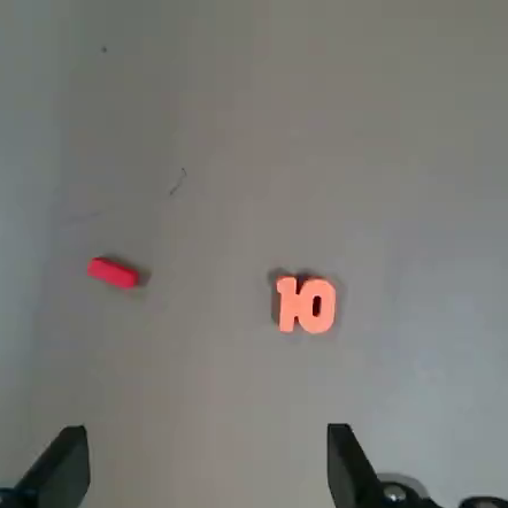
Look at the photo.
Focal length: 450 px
Q: How far off is the red block at 102,269 from the hand's fingertips? Measure in centimeters. Just the number.
A: 17.6
